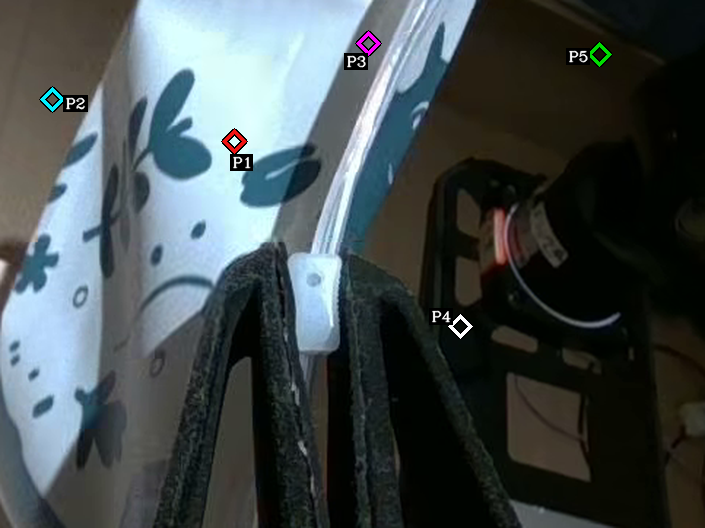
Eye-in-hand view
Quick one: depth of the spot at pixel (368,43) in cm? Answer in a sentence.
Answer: The depth of the spot at pixel (368,43) is 13.8 centimeters.
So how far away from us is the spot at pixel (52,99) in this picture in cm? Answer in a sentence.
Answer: From where the picture was taken, the spot at pixel (52,99) is about 125.9 centimeters away.
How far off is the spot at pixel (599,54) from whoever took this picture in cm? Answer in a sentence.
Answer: The spot at pixel (599,54) sits 148.9 centimeters from the camera.
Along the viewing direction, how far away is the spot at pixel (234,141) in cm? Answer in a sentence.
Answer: The distance between the lens and the spot at pixel (234,141) is 14.3 centimeters.
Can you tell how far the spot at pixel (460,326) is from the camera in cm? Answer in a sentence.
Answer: The spot at pixel (460,326) appears at a camera distance of 54.6 centimeters.
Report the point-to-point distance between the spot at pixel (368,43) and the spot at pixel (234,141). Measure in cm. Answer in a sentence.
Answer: As the crow flies, the spot at pixel (368,43) to the spot at pixel (234,141) is 2.4 centimeters.
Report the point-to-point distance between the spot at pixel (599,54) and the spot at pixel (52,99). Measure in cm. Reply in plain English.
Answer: Straight-line distance, the spot at pixel (599,54) to the spot at pixel (52,99): 80.3 centimeters.
